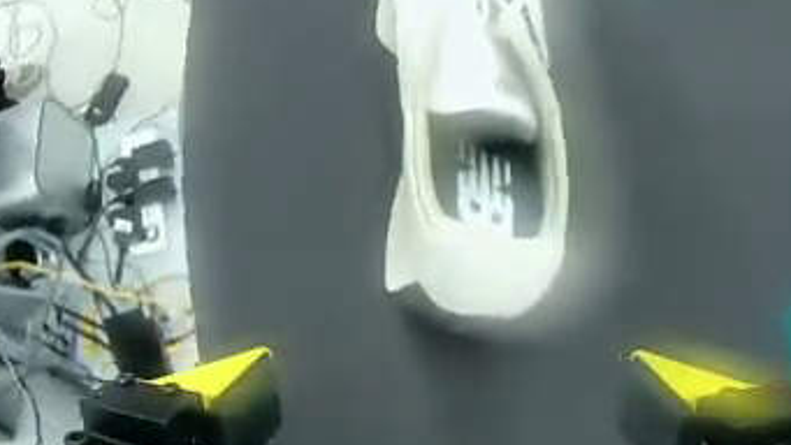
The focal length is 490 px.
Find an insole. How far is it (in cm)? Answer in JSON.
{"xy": [485, 177], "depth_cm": 23.6}
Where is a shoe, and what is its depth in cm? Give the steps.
Location: (465, 8)
Edge pixels: (402, 109), (558, 104)
Size in the image = sqrt((558 - 402)^2 + (109 - 104)^2) = 156 px
True size ≈ 7.2 cm
Distance from the camera = focal length * true size / size in the image = 490 * 7.2 / 156 = 22.6 cm
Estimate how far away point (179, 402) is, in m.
0.074
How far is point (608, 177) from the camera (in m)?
0.311
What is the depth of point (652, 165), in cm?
31.7
